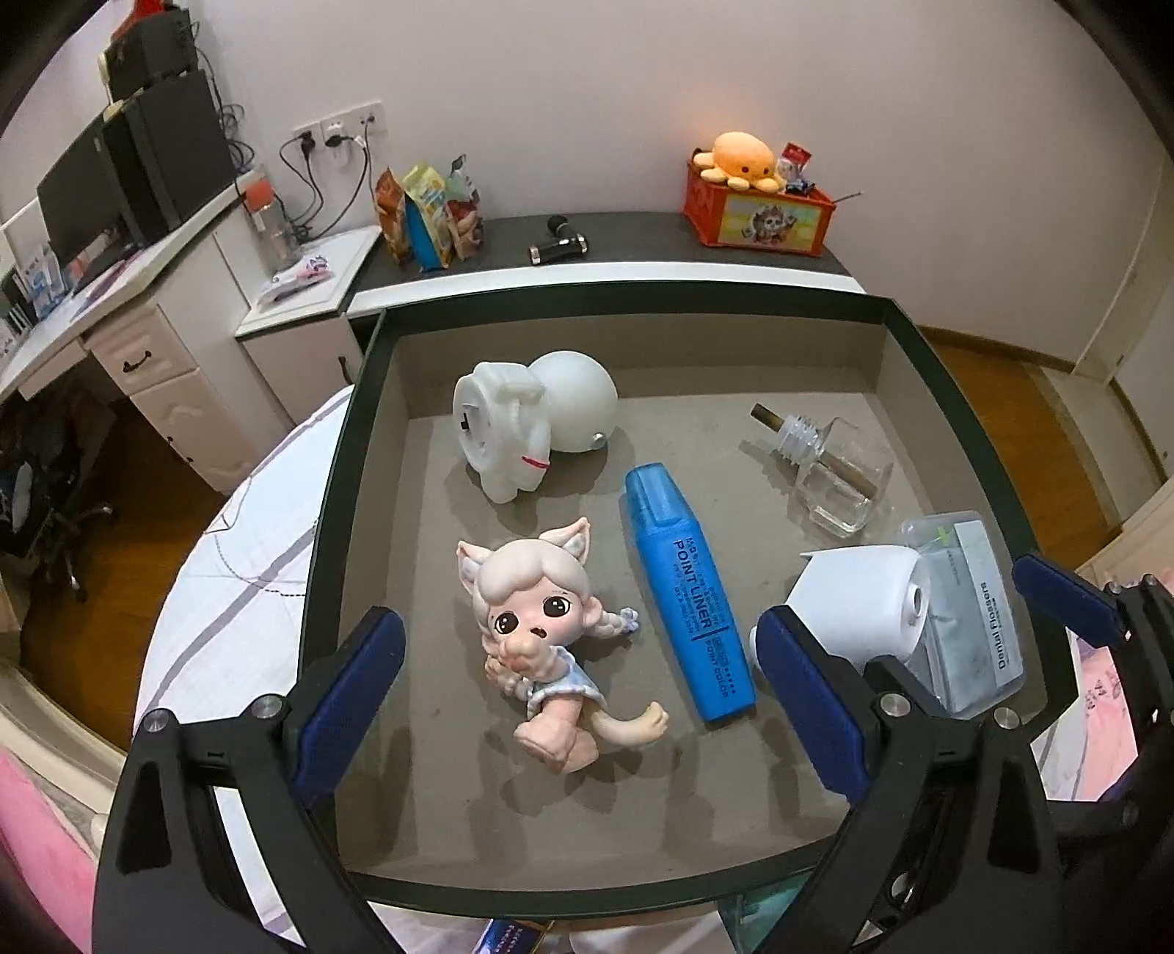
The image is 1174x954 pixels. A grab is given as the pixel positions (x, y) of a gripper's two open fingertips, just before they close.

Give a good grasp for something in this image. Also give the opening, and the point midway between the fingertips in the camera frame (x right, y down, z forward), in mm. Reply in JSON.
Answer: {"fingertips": [[484, 735], [628, 589]], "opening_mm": 72, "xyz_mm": [-6, 61, 145]}

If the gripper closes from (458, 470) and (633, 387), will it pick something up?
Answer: Yes

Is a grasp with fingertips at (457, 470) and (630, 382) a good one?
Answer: Yes

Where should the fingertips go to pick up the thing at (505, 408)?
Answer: [[447, 466], [638, 385]]

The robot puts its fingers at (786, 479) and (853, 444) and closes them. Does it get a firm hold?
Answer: Yes

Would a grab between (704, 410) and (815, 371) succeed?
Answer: No

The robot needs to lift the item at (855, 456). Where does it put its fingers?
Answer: [[805, 413], [823, 531]]

